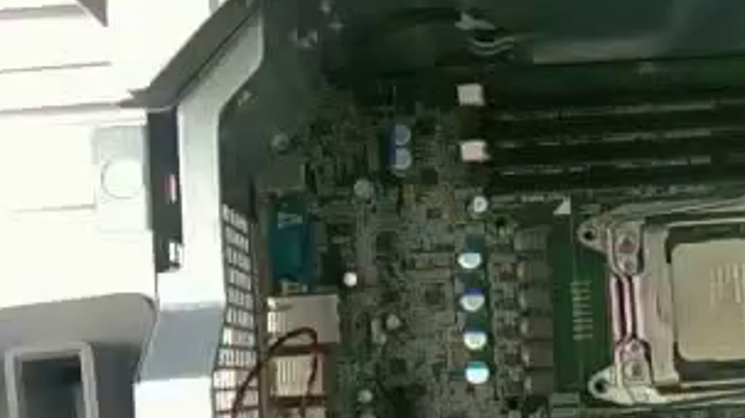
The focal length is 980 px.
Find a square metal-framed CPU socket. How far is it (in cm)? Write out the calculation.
Location: (721, 286)
Edge pixels: (712, 203), (725, 394)
Size in pixels = sqrt((725 - 712)^2 + (394 - 203)^2) = 191 px
Actual size ≈ 7.0 cm
Depth = focal length * actual size / size in pixels = 980 * 7.0 / 191 = 35.9 cm
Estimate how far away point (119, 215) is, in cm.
37.4
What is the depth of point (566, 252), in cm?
35.9
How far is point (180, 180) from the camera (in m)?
0.223
